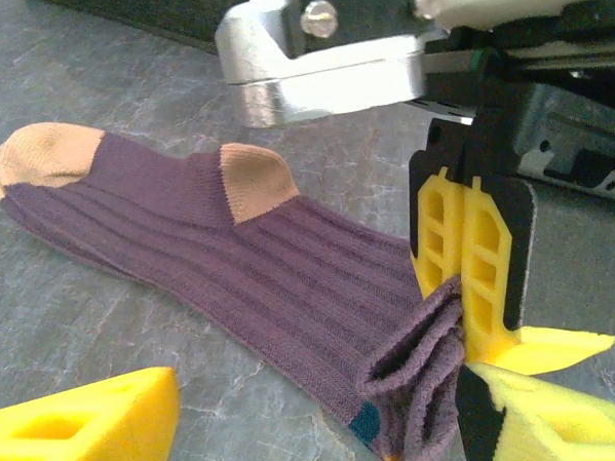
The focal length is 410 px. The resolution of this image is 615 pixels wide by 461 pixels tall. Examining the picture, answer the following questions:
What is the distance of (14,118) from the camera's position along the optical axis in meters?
0.307

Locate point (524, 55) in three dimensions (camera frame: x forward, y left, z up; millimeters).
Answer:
(99, -53, 43)

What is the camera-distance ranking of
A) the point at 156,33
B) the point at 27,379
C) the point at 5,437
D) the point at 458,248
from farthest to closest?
the point at 156,33 > the point at 27,379 > the point at 458,248 > the point at 5,437

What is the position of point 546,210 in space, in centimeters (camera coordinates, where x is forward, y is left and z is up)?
(8.8, -5.3, 0.4)

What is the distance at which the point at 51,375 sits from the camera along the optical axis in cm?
18.1

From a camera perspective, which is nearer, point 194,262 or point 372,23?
point 372,23

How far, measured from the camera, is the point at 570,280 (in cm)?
9.6

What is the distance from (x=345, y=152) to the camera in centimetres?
26.0

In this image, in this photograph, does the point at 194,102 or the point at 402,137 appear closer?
the point at 402,137

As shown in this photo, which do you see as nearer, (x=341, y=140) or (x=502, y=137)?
(x=502, y=137)

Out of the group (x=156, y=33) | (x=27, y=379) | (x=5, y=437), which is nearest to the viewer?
(x=5, y=437)

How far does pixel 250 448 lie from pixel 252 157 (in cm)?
14.4

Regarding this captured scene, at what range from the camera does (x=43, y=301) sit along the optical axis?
8.07 inches

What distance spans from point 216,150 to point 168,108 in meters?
0.067

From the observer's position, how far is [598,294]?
100 millimetres

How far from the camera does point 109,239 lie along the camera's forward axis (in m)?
0.227

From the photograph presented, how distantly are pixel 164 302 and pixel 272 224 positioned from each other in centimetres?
7.0

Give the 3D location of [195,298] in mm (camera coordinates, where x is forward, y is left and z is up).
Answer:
(201, 56, -34)

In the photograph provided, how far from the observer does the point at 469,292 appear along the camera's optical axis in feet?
0.379

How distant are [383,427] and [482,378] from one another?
0.228 ft

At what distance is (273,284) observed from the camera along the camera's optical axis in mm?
203

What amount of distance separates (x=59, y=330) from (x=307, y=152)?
0.557 feet

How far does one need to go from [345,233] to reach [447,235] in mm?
100
